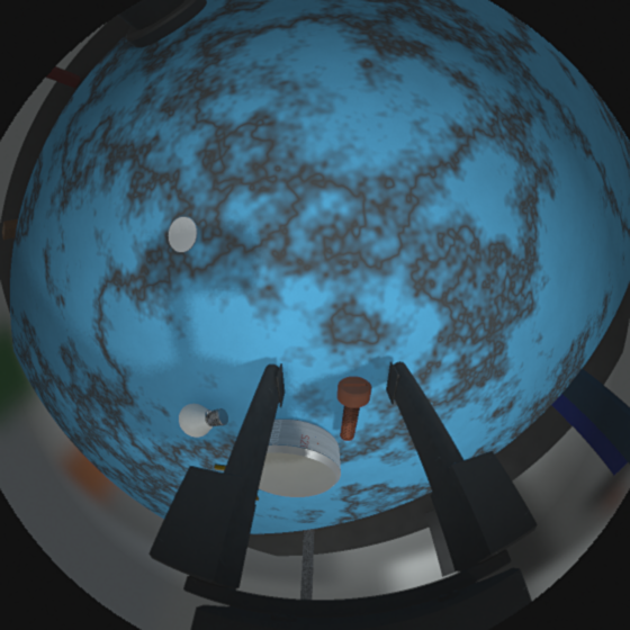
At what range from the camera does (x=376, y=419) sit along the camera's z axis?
16.4 centimetres

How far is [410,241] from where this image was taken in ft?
0.394

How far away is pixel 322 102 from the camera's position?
3.63 inches

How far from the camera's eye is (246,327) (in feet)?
0.459

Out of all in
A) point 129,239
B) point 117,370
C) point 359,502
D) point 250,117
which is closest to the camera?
point 250,117

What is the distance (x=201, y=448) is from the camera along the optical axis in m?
0.187

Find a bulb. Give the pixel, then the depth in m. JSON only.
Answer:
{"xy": [200, 419], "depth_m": 0.144}

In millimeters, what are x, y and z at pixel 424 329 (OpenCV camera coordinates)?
(74, 9, 138)

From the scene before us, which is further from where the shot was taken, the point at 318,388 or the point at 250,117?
the point at 318,388

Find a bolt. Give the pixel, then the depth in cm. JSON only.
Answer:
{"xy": [353, 397], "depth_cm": 12.9}

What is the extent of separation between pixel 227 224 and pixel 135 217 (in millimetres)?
80

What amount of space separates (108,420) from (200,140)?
0.352m

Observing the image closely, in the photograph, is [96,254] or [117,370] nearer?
[96,254]

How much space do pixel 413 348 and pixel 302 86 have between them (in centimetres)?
19.1

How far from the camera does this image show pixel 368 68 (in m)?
0.079

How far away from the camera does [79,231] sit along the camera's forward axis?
114mm

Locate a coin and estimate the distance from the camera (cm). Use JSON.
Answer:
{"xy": [182, 234], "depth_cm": 11.8}

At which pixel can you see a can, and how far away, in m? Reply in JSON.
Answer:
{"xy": [300, 460], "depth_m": 0.135}

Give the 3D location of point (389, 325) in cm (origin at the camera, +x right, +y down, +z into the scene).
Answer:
(4.8, 0.7, 13.8)

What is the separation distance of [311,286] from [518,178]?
184 millimetres

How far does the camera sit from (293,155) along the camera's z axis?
0.345 ft
